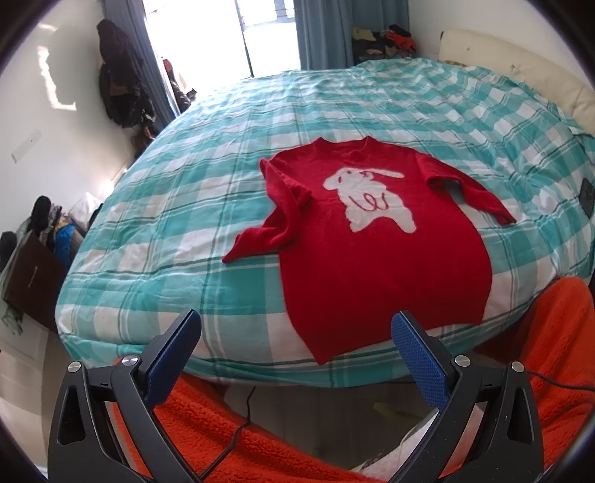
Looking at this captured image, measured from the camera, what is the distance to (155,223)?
462 mm

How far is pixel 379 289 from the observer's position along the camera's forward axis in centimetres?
27.8

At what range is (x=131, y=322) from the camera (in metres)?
0.285

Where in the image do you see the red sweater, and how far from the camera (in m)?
[376,256], 0.305 m

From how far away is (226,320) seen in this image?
28.4cm

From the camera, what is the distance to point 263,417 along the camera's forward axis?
1.889 feet

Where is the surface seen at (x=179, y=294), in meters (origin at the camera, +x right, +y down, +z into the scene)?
(-0.171, 0.073, 0.305)

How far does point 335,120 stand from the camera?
644 mm

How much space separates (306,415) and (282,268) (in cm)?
55.6

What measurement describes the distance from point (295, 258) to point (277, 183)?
0.135 metres

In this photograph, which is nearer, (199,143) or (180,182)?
(180,182)

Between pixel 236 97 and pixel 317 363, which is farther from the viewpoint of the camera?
pixel 236 97

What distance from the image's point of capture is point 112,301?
0.311m

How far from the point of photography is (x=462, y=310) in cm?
26.5

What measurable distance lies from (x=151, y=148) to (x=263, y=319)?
0.909 m

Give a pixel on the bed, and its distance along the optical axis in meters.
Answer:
(179, 207), 0.470 meters

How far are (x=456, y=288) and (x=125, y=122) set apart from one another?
110.02 inches

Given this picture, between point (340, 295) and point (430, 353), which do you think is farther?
point (340, 295)

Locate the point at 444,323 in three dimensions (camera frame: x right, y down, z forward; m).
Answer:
(0.219, 0.114, 0.269)
